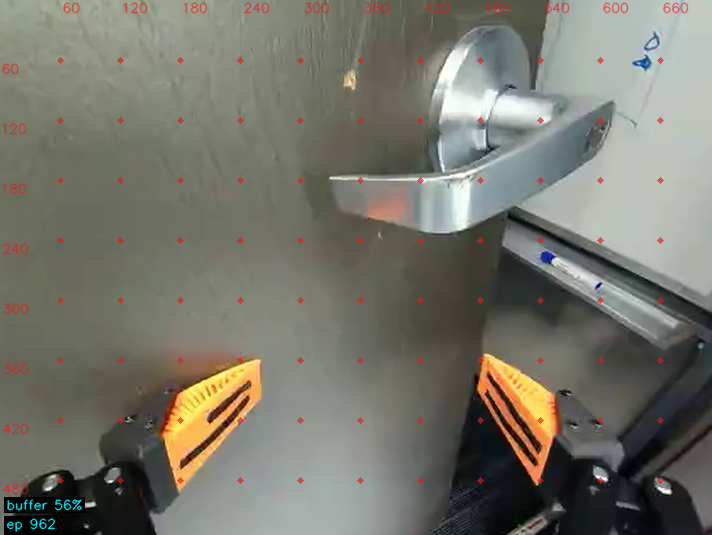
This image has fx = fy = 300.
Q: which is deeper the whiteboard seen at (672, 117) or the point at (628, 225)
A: the point at (628, 225)
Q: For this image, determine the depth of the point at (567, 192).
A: 57.0cm
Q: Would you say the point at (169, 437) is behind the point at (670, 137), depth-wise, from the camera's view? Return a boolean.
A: false
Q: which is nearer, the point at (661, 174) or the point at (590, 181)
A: the point at (661, 174)
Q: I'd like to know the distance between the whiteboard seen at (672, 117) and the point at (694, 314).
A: 28.6cm
